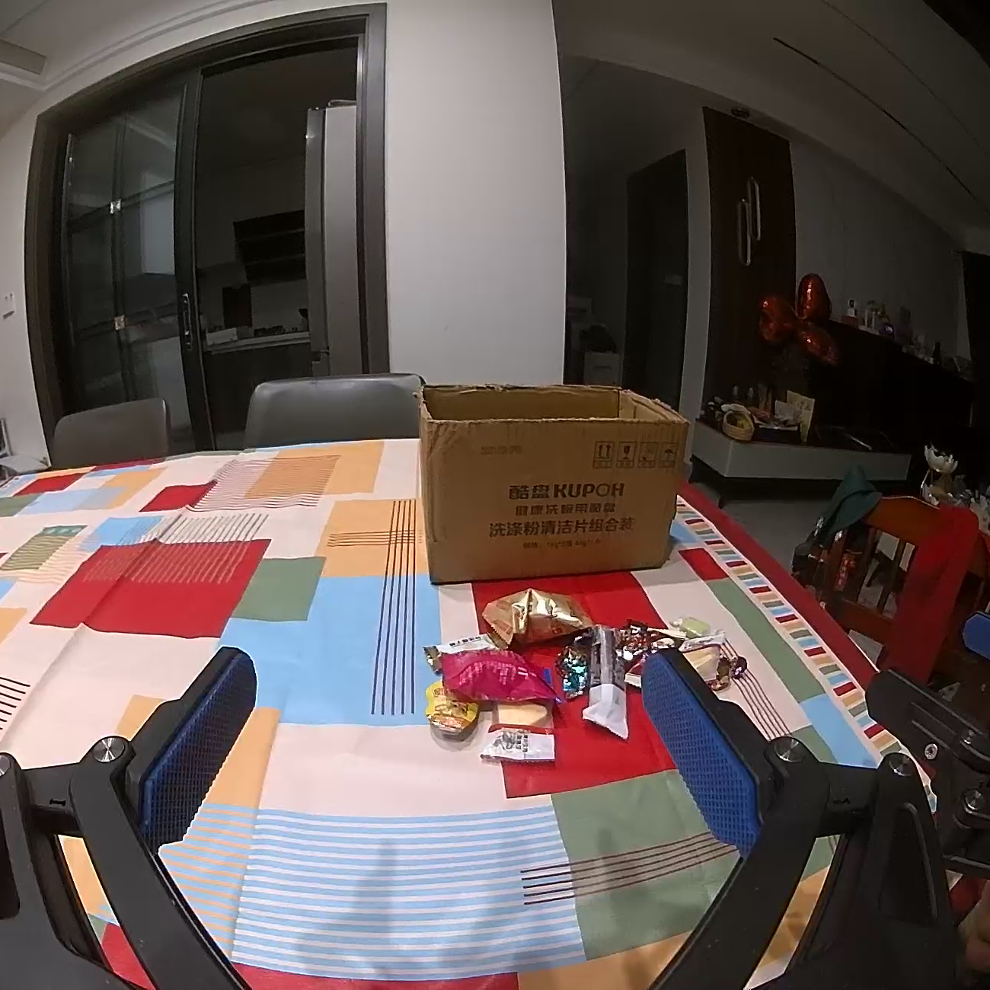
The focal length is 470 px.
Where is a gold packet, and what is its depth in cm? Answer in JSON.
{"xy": [528, 617], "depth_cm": 33.2}
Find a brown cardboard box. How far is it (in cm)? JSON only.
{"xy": [553, 479], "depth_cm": 38.0}
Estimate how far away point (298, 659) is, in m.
0.34
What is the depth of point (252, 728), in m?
0.27
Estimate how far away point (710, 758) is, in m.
0.07
